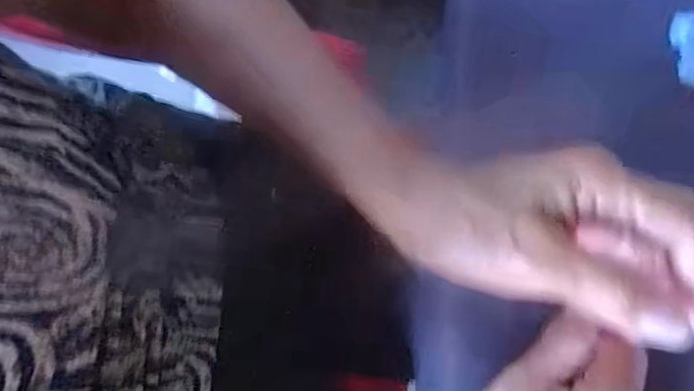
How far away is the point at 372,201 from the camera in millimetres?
230

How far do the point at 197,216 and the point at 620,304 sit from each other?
20.9 centimetres

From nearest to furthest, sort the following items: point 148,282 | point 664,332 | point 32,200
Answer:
point 664,332 < point 32,200 < point 148,282

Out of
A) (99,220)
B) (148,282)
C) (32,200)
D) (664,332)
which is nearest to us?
(664,332)

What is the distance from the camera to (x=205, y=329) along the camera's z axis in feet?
0.89

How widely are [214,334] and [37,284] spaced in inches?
3.53

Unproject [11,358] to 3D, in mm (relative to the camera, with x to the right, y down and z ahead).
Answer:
(-111, 55, 198)

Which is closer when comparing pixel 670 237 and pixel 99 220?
pixel 670 237

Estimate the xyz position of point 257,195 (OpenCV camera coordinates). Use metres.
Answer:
(-0.052, 0.000, 0.343)

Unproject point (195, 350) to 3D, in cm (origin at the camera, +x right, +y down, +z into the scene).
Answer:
(-6.9, 7.3, 26.7)

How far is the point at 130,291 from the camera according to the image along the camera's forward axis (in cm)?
25.4

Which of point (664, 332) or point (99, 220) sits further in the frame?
point (99, 220)

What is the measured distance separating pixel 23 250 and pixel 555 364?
20.2 cm

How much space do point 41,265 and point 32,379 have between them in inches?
1.57

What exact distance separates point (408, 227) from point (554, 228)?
0.189 feet

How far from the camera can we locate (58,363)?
0.21m

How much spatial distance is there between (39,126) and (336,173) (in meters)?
0.11

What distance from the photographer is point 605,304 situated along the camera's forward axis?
0.605 ft

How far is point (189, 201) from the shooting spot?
302 millimetres

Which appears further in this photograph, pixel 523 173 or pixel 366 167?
pixel 366 167

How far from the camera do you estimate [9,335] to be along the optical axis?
0.20m

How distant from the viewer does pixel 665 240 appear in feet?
0.63

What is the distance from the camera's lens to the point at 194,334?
26.9 cm
